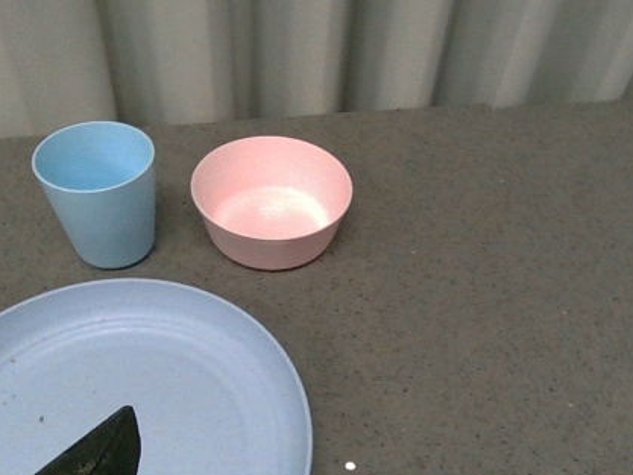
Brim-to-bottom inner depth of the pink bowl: 4.4 centimetres
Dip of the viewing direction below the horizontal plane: 42 deg
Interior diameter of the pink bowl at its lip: 11.7 centimetres
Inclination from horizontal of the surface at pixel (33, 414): 3 deg
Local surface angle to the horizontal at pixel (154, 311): 44 deg
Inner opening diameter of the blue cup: 7.4 centimetres
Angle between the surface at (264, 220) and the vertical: 85 deg
